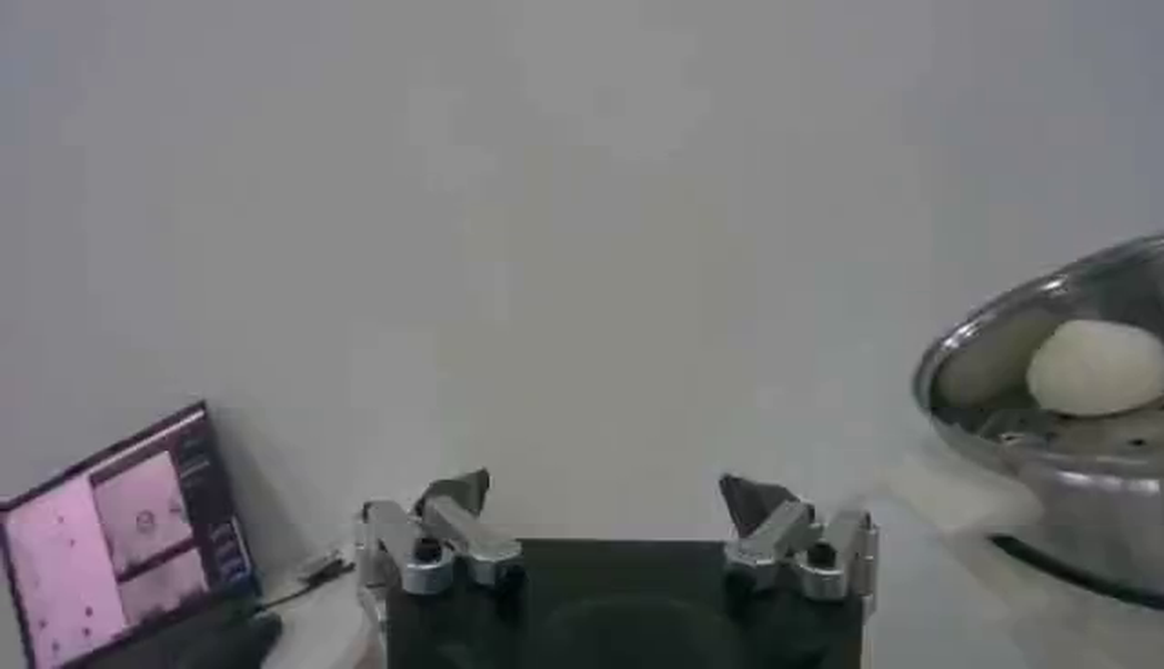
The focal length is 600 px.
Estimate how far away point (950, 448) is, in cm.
34.3
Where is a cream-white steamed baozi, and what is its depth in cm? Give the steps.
Pixel: (1097, 366)
Edge pixels: (1094, 320), (1094, 415)
Size in the image = 415 − 320 = 95 px
Physical size ≈ 6.3 cm
Depth = focal length × physical size / size in the image = 600 × 6.3 / 95 = 39.8 cm
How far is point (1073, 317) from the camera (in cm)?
42.9
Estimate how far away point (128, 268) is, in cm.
78.0
